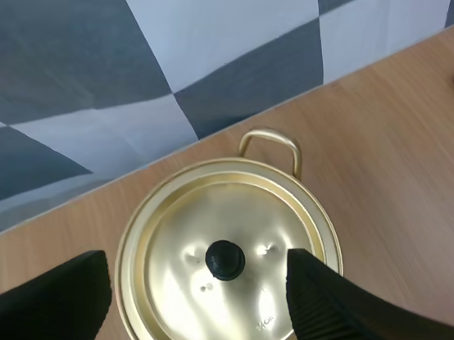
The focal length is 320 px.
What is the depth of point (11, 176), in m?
0.391
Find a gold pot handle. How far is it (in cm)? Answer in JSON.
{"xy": [270, 134], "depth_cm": 24.6}
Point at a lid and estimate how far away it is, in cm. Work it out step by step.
Pixel: (202, 275)
Edge pixels: (116, 267), (341, 267)
Size in pixels = 341 - 116 = 225 px
Real size ~ 17.2 cm
Distance from the camera = focal length * real size / size in pixels = 320 * 17.2 / 225 = 24.5 cm
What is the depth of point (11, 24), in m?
0.211
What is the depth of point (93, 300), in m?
0.106
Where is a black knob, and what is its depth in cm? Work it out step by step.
Pixel: (224, 259)
Edge pixels: (210, 245), (239, 274)
Size in pixels = sqrt((239 - 210)**2 + (274 - 245)**2) = 41 px
Real size ~ 2.9 cm
Distance from the camera = focal length * real size / size in pixels = 320 * 2.9 / 41 = 22.6 cm
